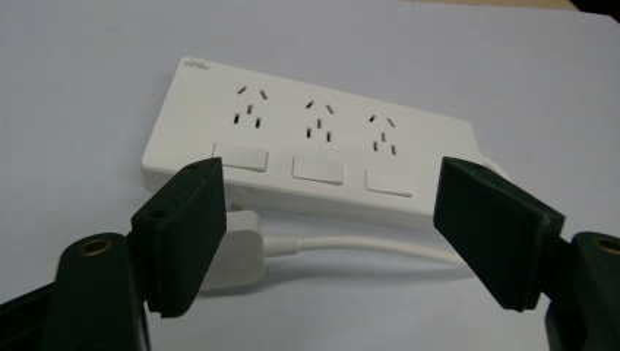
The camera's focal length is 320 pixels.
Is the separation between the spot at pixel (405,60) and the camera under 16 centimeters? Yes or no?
No

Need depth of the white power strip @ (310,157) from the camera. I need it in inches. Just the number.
7.3

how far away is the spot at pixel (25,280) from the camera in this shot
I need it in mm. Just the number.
142

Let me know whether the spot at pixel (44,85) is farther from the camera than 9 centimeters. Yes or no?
Yes

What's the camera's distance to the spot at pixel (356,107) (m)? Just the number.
0.218

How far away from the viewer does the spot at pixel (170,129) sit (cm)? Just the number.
17.2

